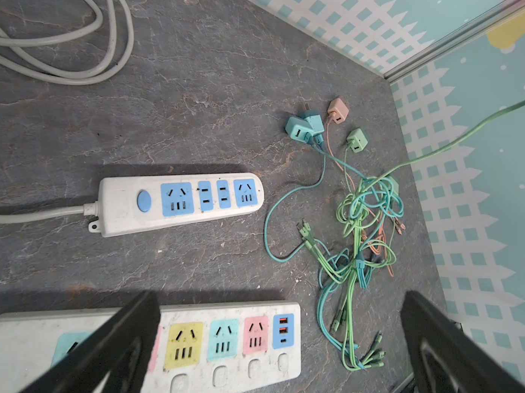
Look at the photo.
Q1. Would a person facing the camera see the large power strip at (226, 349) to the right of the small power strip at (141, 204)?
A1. no

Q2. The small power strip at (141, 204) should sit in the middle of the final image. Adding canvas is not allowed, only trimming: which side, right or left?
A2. right

